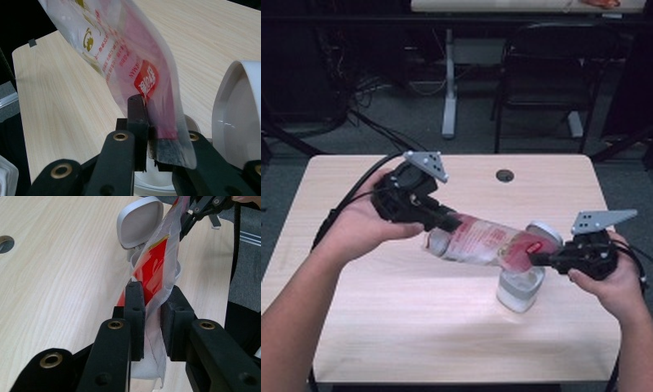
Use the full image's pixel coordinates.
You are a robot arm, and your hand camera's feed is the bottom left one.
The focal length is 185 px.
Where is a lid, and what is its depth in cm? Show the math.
Pixel: (140, 222)
Endpoints: (116, 233), (163, 210)
Span in pixels = √((163 - 116)² + (233 - 210)²) = 52 px
True span ≈ 7.9 cm
Depth = focal length × true span / span in pixels = 185 × 7.9 / 52 = 28.1 cm
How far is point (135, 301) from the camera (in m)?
0.093
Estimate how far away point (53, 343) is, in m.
0.342
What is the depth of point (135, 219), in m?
0.260
